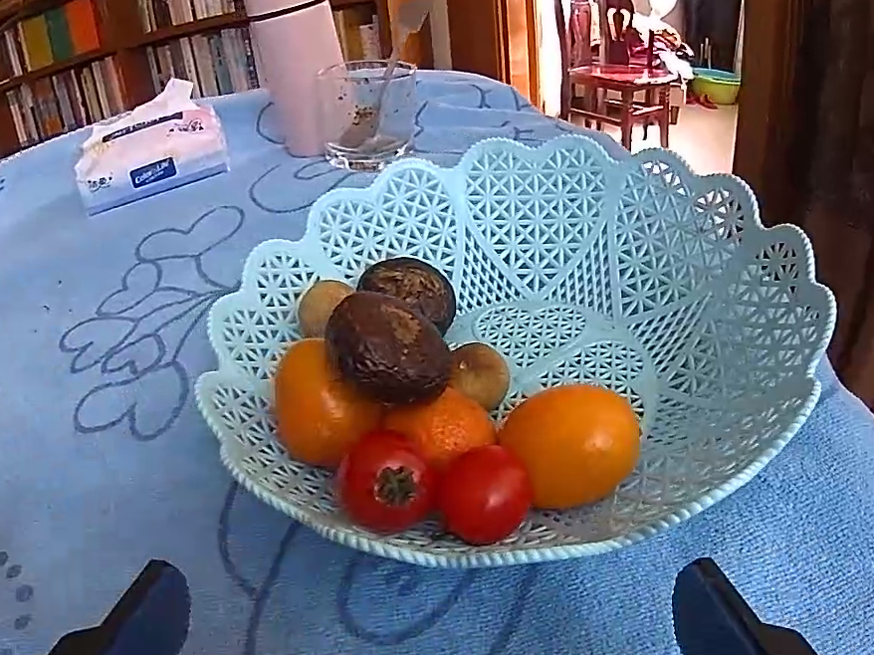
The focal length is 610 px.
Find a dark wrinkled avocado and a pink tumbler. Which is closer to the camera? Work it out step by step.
Dark wrinkled avocado: pixel (384, 348), depth ≈ 16.3 cm
Pink tumbler: pixel (291, 16), depth ≈ 38.4 cm
Comparison: 16.3 < 38.4
Closer to the camera: dark wrinkled avocado
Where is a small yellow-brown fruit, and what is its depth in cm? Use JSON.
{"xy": [479, 375], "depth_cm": 20.8}
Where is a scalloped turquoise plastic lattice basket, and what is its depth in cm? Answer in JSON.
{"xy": [639, 276], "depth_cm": 24.7}
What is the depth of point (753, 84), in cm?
57.3
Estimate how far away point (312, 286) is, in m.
0.237
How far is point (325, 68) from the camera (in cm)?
41.9
